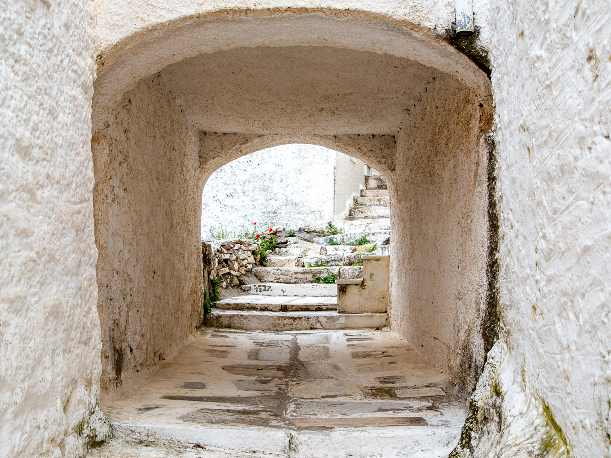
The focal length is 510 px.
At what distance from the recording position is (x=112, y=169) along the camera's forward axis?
258 cm

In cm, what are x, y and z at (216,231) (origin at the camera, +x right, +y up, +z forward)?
(-190, -6, 1082)

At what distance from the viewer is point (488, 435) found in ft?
5.90

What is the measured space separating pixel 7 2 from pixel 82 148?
59cm

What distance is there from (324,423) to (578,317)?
134 centimetres

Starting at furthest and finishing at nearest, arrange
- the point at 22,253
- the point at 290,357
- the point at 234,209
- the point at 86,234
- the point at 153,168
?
the point at 234,209
the point at 290,357
the point at 153,168
the point at 86,234
the point at 22,253

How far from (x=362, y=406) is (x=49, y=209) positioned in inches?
71.7

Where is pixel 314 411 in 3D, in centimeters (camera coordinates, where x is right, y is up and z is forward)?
(4, -91, 255)

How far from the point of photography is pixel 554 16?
4.76 ft

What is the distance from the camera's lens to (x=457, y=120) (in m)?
2.82

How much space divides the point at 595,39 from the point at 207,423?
1.99 meters

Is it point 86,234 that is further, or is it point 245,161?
point 245,161

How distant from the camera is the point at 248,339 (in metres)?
4.83

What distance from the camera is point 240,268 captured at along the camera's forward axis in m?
7.49

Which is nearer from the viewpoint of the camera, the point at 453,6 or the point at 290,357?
the point at 453,6

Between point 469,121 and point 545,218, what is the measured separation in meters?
1.18

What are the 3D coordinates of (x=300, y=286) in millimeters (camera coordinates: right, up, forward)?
(-73, -811, 7164)

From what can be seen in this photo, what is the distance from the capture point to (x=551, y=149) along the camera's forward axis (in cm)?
149

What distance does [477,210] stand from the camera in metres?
2.47

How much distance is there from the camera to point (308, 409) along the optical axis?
2.58 m

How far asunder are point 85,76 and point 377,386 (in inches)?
90.5

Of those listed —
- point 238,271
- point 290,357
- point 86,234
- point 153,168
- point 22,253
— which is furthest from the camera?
point 238,271
